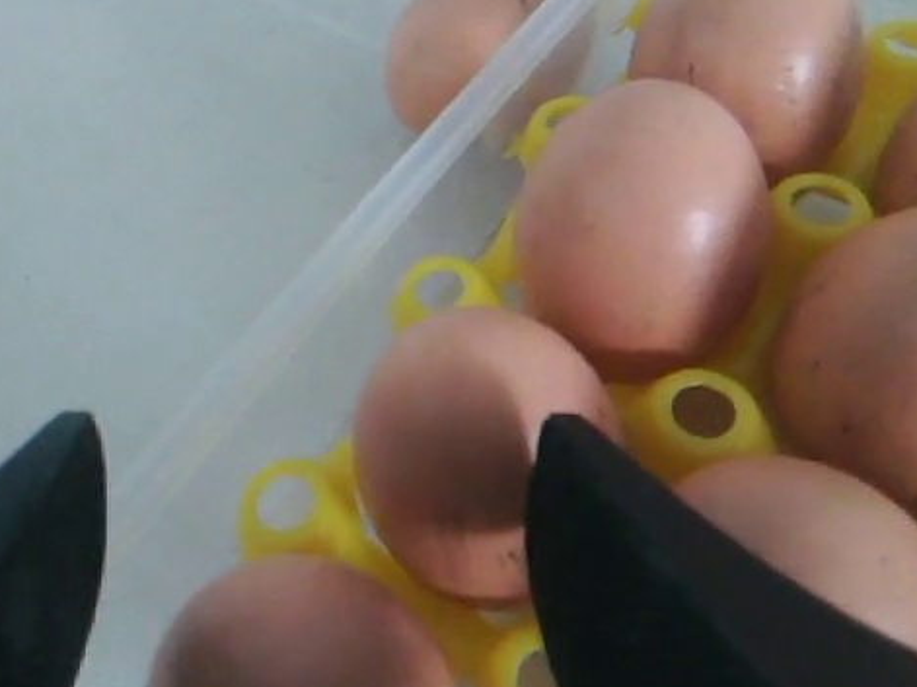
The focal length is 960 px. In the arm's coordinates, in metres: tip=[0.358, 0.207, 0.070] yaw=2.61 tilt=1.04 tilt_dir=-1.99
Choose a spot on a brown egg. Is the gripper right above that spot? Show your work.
Brown egg: pixel (296, 643)
Going straight down, the gripper lands at: (358, 570)
Gap right in the image ≈ -0.005 m
Gap up in the image ≈ -0.016 m
Image right, in the arm's axes = (cos(yaw), sin(yaw)) = (cos(2.61), sin(2.61)) = (-0.862, 0.507)
Image up, in the arm's axes = (-sin(yaw), cos(yaw)) = (-0.507, -0.862)
Move = gap right × image right + gap up × image up = -0.005 × (-0.862, 0.507) + (-0.016) × (-0.507, -0.862) = (0.012, 0.011) m
Target = tip + move = (0.358, 0.207) + (0.012, 0.011) = (0.370, 0.218) m
Length of the move = √(0.012² + 0.011²) = 0.016 m
Lined up (within 0.02 m)? 0.016 < 0.02, so yes
